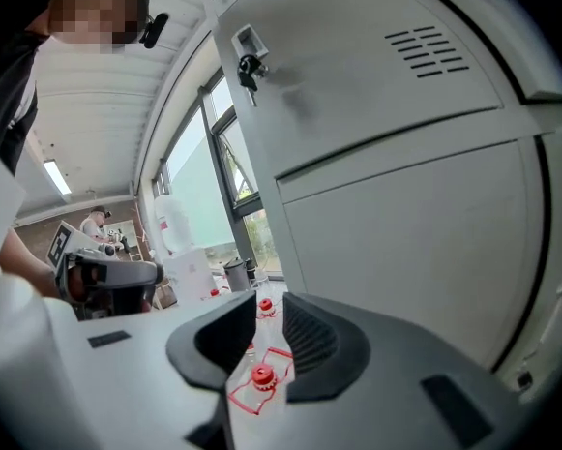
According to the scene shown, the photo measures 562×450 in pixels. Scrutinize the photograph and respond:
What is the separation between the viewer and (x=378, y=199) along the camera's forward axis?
11.6 cm

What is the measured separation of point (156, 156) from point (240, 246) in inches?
99.60

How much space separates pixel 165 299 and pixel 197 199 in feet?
4.181

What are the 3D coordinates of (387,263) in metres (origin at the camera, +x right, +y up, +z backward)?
(0.101, -0.037, -0.121)

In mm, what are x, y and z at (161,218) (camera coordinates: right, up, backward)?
(-941, 51, -944)

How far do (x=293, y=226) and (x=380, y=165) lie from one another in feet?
0.352

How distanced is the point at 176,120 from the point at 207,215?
1483 millimetres

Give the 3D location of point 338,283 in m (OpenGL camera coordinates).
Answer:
(0.064, -0.065, -0.153)

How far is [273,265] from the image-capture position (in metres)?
1.328

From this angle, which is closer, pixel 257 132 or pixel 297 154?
pixel 297 154

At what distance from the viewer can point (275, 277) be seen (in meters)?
1.170

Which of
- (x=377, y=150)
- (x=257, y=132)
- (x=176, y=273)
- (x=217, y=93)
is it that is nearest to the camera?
(x=377, y=150)

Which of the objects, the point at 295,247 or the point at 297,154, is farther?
the point at 295,247

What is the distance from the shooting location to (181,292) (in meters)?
0.955

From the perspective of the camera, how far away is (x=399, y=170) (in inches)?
3.98

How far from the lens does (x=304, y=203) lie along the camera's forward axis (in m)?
0.155

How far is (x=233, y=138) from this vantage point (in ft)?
3.957

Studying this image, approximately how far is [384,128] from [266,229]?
120.5 centimetres

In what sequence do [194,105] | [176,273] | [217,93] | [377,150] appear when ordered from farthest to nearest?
[194,105]
[217,93]
[176,273]
[377,150]

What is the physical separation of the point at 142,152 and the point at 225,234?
240.0 centimetres

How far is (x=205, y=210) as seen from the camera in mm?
1678

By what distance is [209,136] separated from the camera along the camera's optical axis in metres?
1.223

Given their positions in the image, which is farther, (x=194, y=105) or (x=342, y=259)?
(x=194, y=105)
